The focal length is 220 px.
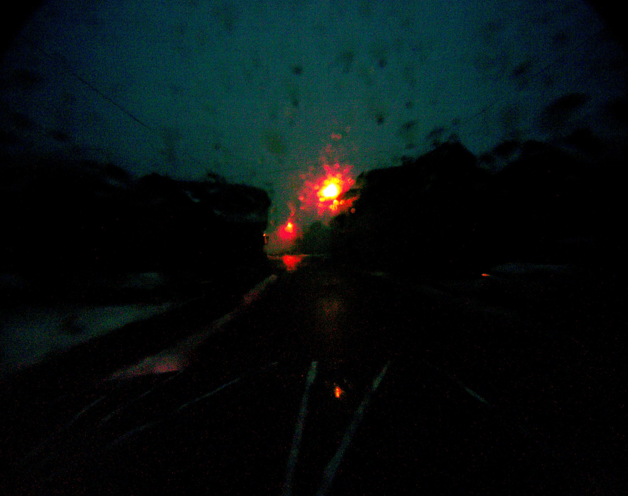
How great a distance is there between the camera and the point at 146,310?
564 cm

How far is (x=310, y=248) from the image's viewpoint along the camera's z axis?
7140 centimetres

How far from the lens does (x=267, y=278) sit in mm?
12960

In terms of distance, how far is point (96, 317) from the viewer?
16.3 feet

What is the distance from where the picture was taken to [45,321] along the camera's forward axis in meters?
4.62

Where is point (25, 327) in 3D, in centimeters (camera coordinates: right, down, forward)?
(-564, 150, 430)

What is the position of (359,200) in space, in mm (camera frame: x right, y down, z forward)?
(5511, -6238, 27681)

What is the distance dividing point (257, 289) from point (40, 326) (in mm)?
5698

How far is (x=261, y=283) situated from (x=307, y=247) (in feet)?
199

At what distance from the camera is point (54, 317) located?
492cm

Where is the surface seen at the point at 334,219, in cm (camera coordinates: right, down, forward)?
(280, -455, 3200)

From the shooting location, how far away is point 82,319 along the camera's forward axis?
4.84 meters

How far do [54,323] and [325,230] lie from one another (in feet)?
227

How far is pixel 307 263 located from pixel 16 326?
23077mm

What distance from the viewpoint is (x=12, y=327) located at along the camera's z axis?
4306 mm

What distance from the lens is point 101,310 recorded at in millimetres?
5376

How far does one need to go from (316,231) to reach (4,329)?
6768 centimetres
